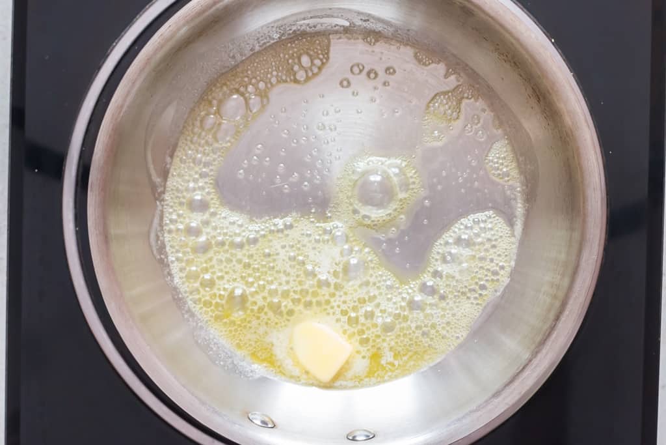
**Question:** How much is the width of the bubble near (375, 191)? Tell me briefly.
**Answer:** Somewhere near 1.9cm.

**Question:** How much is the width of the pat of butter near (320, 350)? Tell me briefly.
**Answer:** Somewhere near 2.8cm.

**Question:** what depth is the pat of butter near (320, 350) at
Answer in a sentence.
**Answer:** The depth is 33.2cm.

